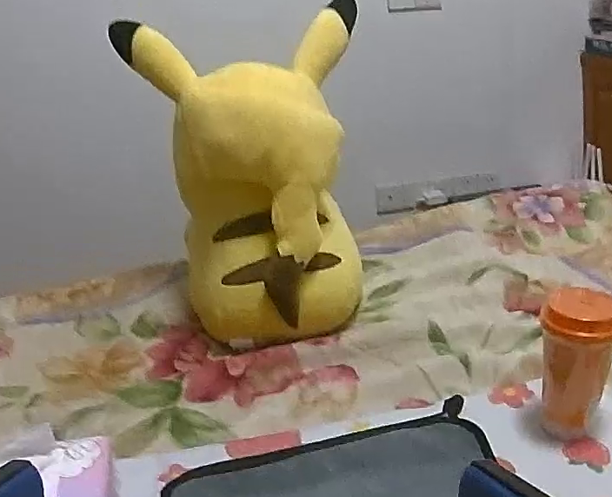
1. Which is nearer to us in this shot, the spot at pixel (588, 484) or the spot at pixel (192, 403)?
The spot at pixel (588, 484).
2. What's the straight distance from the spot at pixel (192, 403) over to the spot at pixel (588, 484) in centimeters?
About 45.8 cm.
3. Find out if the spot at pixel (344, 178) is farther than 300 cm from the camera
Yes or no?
No.
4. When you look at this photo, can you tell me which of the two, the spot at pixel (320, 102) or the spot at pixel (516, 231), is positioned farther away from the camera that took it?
The spot at pixel (516, 231).
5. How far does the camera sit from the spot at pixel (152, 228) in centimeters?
About 183.5 cm.
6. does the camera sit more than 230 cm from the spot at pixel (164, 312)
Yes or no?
No.
